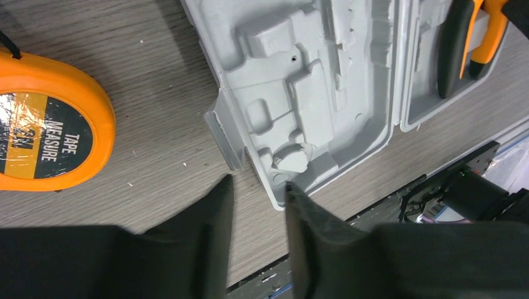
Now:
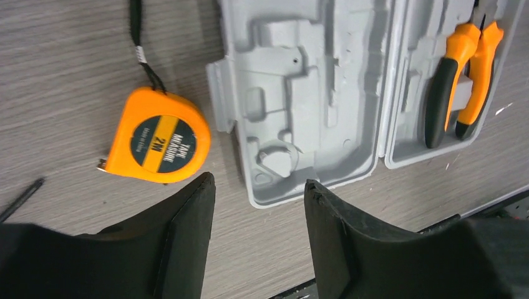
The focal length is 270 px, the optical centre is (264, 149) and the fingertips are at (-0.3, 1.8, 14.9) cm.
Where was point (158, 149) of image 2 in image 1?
[27, 145]
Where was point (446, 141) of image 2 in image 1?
[461, 86]
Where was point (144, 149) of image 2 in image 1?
[1, 149]
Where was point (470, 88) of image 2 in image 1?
[486, 23]
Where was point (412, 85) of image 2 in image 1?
[424, 42]
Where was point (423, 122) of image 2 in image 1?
[436, 73]
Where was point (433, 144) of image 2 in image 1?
[447, 94]
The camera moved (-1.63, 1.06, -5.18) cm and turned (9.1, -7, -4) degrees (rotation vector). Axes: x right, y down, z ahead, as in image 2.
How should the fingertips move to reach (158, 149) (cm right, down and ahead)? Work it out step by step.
Match in image 1: (27, 145)
Lens distortion: small
Corrected for the turn = (27, 145) rotated by (-9.1, 7, 4) degrees = (78, 172)
Parallax in x = 78 − 158 = -80 px
Pixels from centre = 78 − 264 = -186 px
Depth = (focal length × move right − pixels from centre × move ahead) / parallax = (270 × (-1.63) − (-186) × (-5.18)) / (-80) = (-440.1 − 963.48) / (-80) = -1403.58 / (-80) = 17.5 cm
Right of the camera = (x − centre x) × depth / focal length = (158 − 264) × 17.5 / 270 = -6.9 cm
Down from the camera = (y − centre y) × depth / focal length = (149 − 149) × 17.5 / 270 = 0.0 cm
From the fingertips = (right, down, depth) − fingertips = (-6.9, 0.0, 17.5) − (-0.3, 1.8, 14.9) = (-6.6, -1.8, 2.6) cm
Is that point where the fingertips would close? no
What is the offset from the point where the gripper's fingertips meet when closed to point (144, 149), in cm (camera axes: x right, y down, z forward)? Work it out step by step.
Match in image 1: (1, 149)
Lens distortion: small
Corrected for the turn = (1, 149) rotated by (-9.1, 7, 4) degrees = (56, 174)
Parallax in x = 56 − 144 = -88 px
Pixels from centre = 56 − 264 = -208 px
Depth = (focal length × move right − pixels from centre × move ahead) / parallax = (270 × (-1.63) − (-208) × (-5.18)) / (-88) = (-440.1 − 1077.44) / (-88) = -1517.54 / (-88) = 17.2 cm
Right of the camera = (x − centre x) × depth / focal length = (144 − 264) × 17.2 / 270 = -7.6 cm
Down from the camera = (y − centre y) × depth / focal length = (149 − 149) × 17.2 / 270 = 0.0 cm
From the fingertips = (right, down, depth) − fingertips = (-7.6, 0.0, 17.2) − (-0.3, 1.8, 14.9) = (-7.3, -1.8, 2.3) cm
Is that point where the fingertips would close? no
